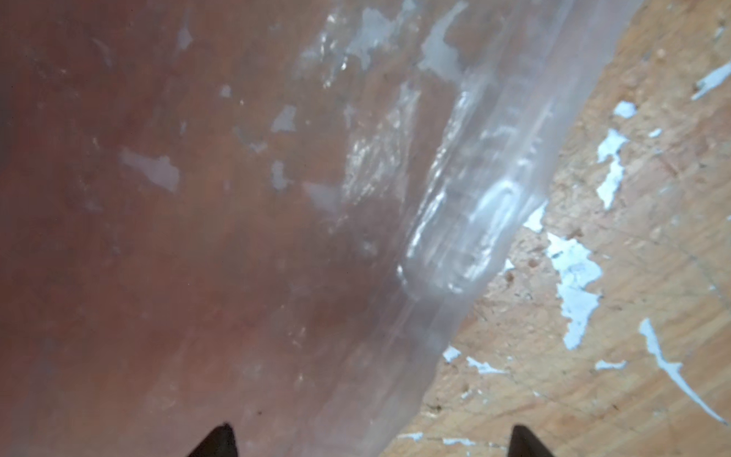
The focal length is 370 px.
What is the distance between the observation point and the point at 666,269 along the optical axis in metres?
0.12

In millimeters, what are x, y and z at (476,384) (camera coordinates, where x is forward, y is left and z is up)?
(128, -39, -51)

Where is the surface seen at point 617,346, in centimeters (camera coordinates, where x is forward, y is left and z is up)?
(12.2, -8.4, -3.7)

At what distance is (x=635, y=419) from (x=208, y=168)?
165mm

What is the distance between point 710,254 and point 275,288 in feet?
0.45

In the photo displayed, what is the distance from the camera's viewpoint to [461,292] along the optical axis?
4.74 inches

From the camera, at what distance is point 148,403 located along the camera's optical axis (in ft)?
0.45

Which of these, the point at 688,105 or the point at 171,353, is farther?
the point at 171,353

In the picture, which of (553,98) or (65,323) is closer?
(553,98)

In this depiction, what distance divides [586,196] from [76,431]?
0.646ft

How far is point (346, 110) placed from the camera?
10.9 centimetres

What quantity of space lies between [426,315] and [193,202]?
0.271ft

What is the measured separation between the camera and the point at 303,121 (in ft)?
0.36

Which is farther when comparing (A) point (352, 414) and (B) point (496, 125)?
(A) point (352, 414)

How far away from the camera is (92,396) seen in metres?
0.14

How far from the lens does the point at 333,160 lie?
113 millimetres

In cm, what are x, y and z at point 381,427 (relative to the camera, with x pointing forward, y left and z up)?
(13.3, -0.6, -6.8)

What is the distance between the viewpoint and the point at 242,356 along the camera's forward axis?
12.9 centimetres

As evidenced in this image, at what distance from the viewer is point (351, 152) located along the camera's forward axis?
0.367ft

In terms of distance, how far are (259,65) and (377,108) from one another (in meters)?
0.04
